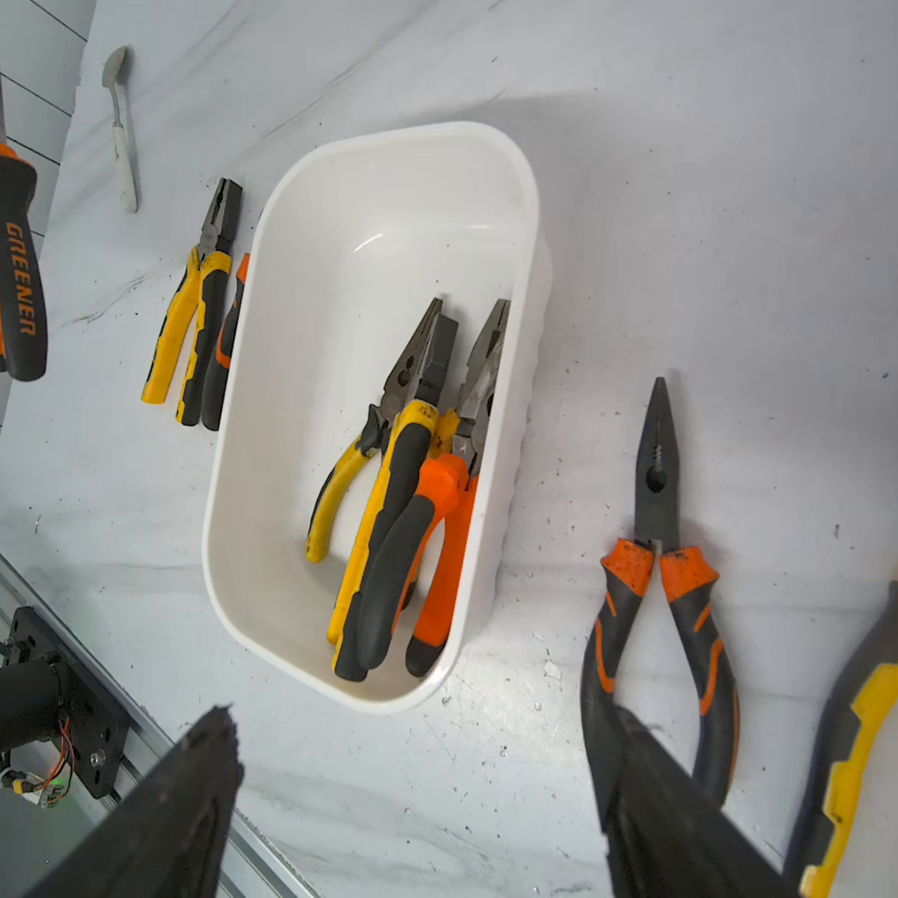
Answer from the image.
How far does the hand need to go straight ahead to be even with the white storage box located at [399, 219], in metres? 0.256
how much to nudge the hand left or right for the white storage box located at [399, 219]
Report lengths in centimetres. 1.2 left
